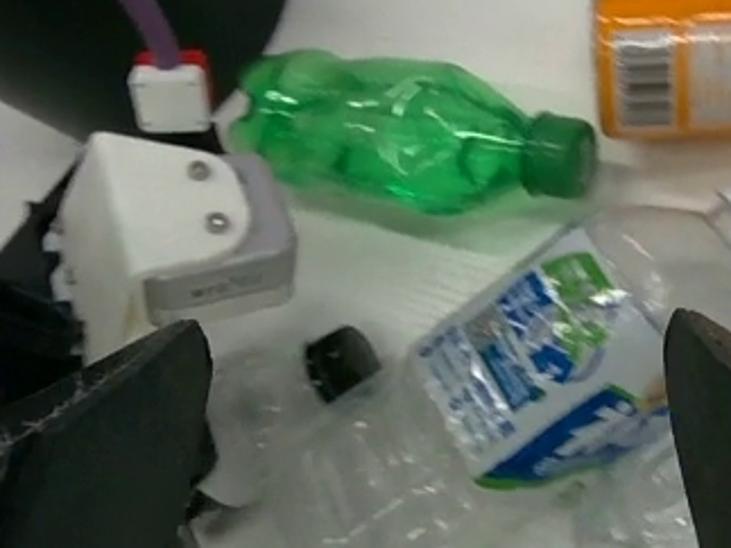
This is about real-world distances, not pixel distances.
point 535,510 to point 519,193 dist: 4.7 in
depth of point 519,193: 13.5 in
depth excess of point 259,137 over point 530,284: 4.2 in
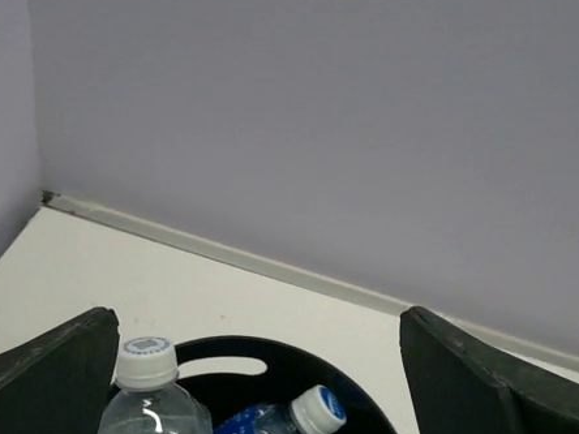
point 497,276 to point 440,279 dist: 3.1 in
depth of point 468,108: 22.8 in
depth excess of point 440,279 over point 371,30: 7.4 in
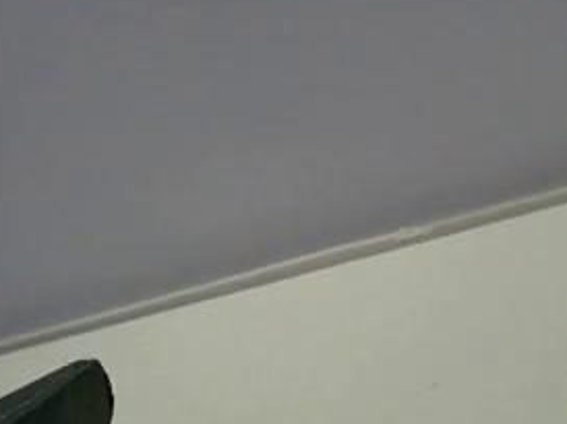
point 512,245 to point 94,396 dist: 24.0 in
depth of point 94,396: 5.7 in
